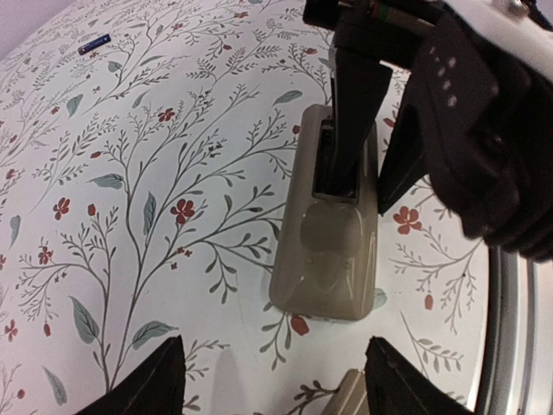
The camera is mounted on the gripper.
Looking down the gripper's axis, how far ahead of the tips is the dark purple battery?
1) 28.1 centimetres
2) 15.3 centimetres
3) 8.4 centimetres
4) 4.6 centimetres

1) 28.1 centimetres

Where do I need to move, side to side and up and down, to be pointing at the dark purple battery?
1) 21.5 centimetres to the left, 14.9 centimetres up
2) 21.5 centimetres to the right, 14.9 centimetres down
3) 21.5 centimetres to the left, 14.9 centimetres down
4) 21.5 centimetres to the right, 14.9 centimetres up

1) 21.5 centimetres to the left, 14.9 centimetres up

